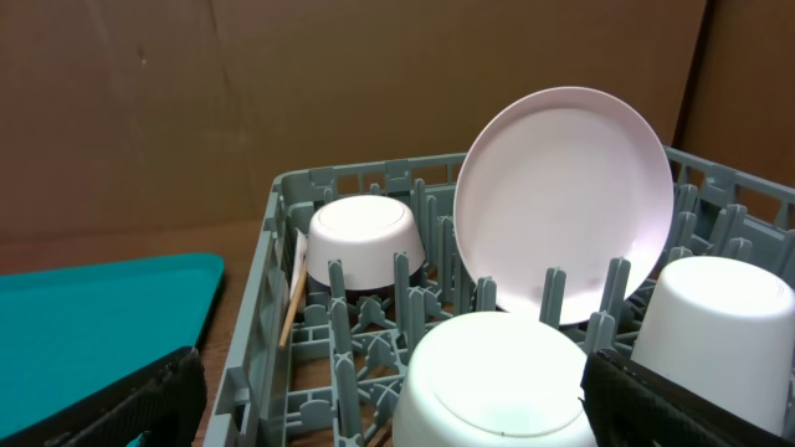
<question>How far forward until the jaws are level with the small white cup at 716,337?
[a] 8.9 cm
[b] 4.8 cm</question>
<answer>[a] 8.9 cm</answer>
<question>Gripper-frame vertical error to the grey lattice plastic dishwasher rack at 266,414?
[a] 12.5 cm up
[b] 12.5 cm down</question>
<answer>[b] 12.5 cm down</answer>
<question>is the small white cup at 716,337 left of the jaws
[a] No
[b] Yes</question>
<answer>[a] No</answer>
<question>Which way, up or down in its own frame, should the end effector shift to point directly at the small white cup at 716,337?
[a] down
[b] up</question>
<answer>[a] down</answer>
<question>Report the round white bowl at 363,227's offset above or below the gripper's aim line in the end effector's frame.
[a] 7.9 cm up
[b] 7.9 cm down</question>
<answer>[b] 7.9 cm down</answer>
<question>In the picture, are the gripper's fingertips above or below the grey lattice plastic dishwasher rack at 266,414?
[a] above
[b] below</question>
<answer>[a] above</answer>
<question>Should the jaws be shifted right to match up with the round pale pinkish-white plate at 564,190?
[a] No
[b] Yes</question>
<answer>[b] Yes</answer>
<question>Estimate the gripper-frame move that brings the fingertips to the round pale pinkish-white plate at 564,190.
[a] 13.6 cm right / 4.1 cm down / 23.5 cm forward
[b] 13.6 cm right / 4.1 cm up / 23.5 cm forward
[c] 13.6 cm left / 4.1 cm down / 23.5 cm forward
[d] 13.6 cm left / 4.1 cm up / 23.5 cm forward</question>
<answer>[a] 13.6 cm right / 4.1 cm down / 23.5 cm forward</answer>
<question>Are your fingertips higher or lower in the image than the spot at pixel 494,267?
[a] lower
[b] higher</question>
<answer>[a] lower</answer>
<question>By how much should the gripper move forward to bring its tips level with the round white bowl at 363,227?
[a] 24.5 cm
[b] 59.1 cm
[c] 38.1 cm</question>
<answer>[a] 24.5 cm</answer>
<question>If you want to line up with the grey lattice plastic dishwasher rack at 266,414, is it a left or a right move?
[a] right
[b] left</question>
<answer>[b] left</answer>
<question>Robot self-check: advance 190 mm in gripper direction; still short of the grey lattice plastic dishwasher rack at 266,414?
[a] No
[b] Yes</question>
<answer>[a] No</answer>
